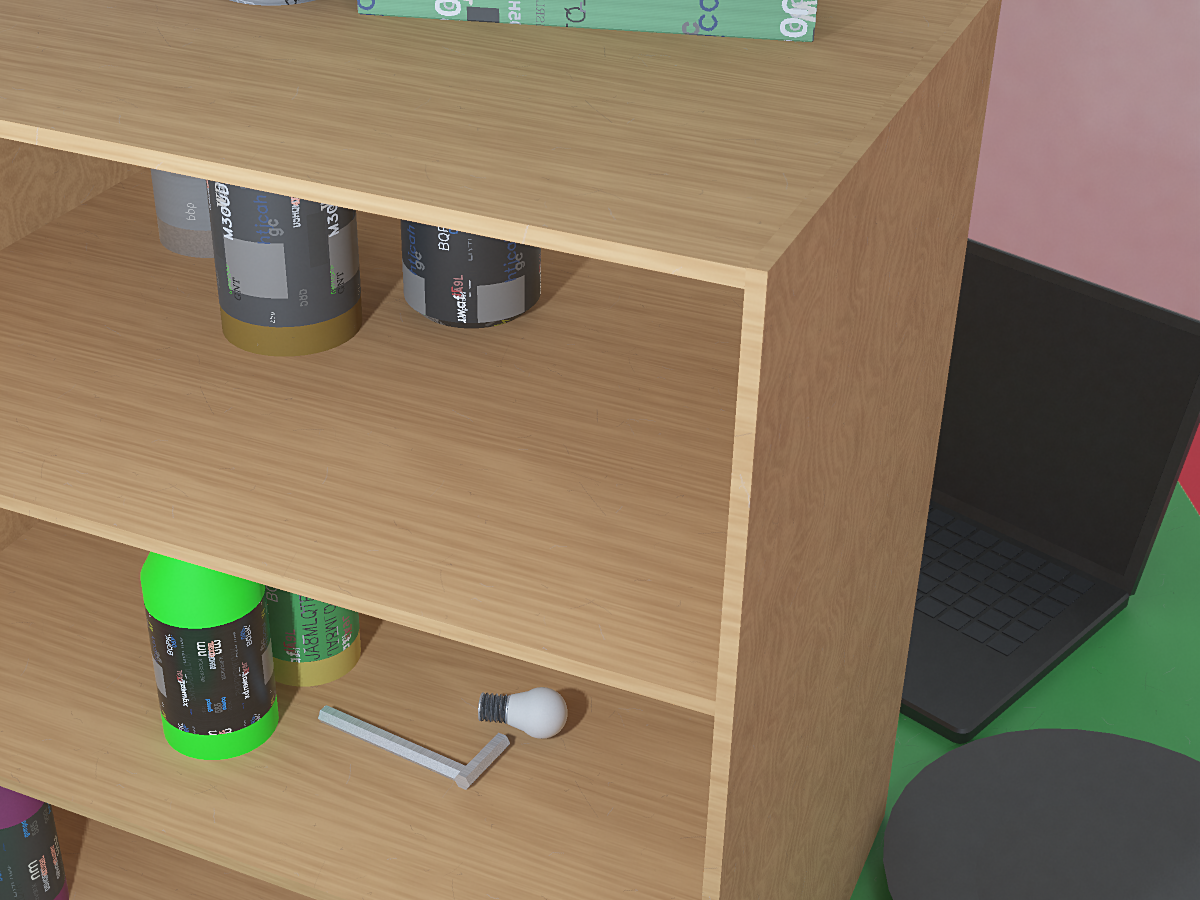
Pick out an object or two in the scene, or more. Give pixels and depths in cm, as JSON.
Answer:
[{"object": "bottle", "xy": [210, 658], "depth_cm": 75.0}, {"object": "hex key", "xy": [415, 750], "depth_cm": 77.7}]

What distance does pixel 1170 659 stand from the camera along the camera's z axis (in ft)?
3.689

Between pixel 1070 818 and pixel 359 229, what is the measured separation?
526 mm

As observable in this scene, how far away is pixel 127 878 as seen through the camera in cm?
93.4

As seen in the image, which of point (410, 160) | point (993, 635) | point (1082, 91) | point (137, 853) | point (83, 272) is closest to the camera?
point (410, 160)

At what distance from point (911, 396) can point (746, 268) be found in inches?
11.26

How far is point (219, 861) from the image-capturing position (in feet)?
2.405

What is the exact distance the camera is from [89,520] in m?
0.659

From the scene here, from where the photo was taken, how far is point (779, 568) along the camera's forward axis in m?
0.588

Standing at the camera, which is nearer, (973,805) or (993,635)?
(973,805)

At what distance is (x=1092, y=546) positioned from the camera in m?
1.181

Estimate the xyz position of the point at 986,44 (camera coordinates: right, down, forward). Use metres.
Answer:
(0.166, -0.174, 0.732)

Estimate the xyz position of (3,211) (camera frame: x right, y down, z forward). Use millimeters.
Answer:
(-300, -120, 858)

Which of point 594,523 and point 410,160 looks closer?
point 410,160

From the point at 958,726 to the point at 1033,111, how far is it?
2.371m

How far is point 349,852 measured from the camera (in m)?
0.733

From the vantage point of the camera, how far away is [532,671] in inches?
33.02

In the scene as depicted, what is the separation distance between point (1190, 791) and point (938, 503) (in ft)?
1.045
